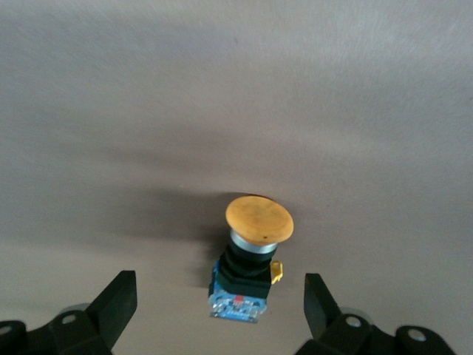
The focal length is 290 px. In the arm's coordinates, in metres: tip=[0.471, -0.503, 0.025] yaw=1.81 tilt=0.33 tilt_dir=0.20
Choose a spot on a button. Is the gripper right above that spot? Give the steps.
Button: at (247, 258)
Where the gripper would land: (221, 277)
Gap right in the picture ≈ 0.016 m
Gap up in the picture ≈ 0.019 m
Picture right, in the arm's axes = (cos(yaw), sin(yaw)) = (cos(1.81), sin(1.81)) = (-0.237, 0.972)
Picture up, in the arm's axes = (-sin(yaw), cos(yaw)) = (-0.972, -0.237)
Move = gap right × picture right + gap up × picture up = 0.016 × (-0.237, 0.972) + 0.019 × (-0.972, -0.237) = (-0.022, 0.011) m
Goal = tip + move = (0.471, -0.503) + (-0.022, 0.011) = (0.449, -0.492) m
Distance to move = √((-0.022)² + 0.011²) = 0.025 m
Lined up (within 0.02 m)? 0.025 ≥ 0.02, so no
